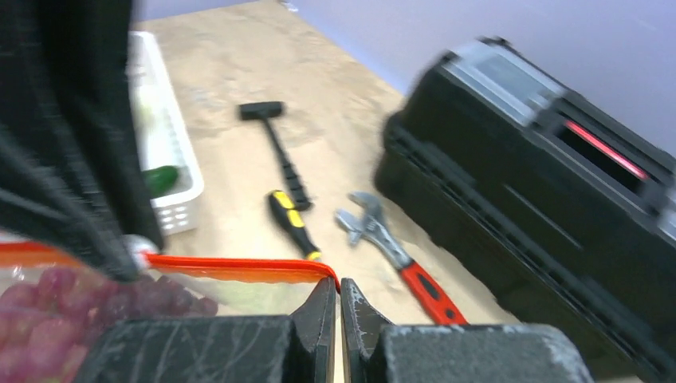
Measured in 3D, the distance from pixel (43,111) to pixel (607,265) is 42.1 centimetres.
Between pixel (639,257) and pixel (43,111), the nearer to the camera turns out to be pixel (43,111).
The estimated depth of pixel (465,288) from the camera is 46.1 centimetres.
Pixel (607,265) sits 33.0 centimetres from the camera.
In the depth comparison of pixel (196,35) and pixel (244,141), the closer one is pixel (244,141).
